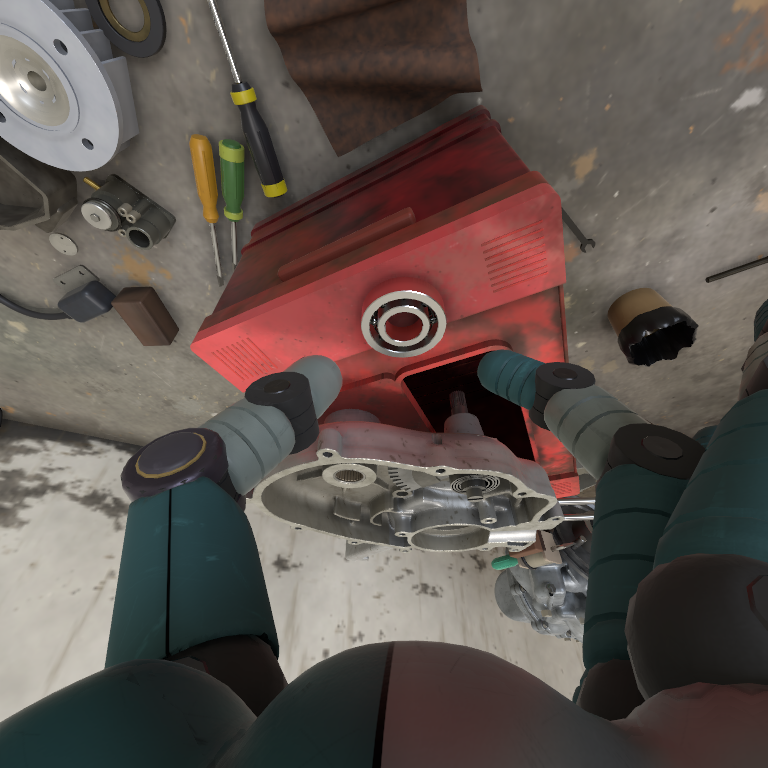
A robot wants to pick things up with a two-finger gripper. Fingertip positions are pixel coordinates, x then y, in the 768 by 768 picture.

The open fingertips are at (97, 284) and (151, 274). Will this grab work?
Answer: No

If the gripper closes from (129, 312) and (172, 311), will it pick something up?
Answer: Yes

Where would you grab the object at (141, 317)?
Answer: [[106, 287], [166, 291]]

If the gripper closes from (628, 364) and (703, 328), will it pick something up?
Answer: No

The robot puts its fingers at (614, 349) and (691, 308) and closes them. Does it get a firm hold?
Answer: Yes

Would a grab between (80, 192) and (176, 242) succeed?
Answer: Yes

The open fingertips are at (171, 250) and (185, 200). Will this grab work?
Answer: No

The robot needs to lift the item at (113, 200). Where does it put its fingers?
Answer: [[96, 173], [167, 248]]

